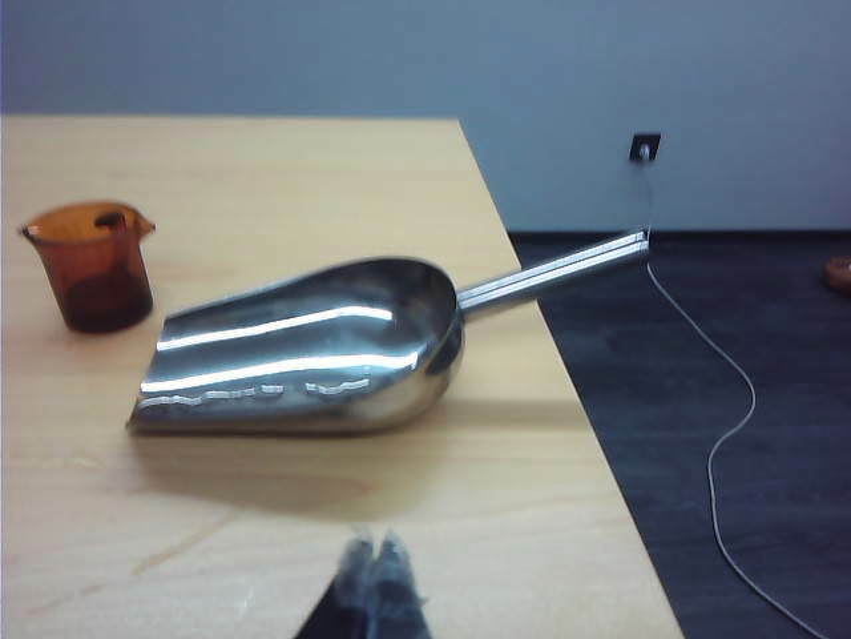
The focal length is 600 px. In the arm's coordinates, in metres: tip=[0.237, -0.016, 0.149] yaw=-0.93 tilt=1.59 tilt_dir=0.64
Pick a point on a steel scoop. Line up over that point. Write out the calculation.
Steel scoop: pixel (307, 349)
Where the gripper would land: below the image
Gap right in the image ~ -0.059 m
Gap up in the image ~ 0.201 m
Image right, in the arm's axes = (cos(yaw), sin(yaw)) = (cos(-0.93), sin(-0.93)) = (0.598, -0.802)
Image up, in the arm's axes = (-sin(yaw), cos(yaw)) = (0.802, 0.598)
Move = gap right * image right + gap up * image up = -0.059 * (0.598, -0.802) + 0.201 * (0.802, 0.598) = (0.126, 0.168) m
Target = tip + move = (0.237, -0.016) + (0.126, 0.168) = (0.363, 0.152) m
Length of the move = sqrt(0.126**2 + 0.168**2) = 0.210 m
Lined up already (within 0.02 m)? 0.210 >= 0.02, so no
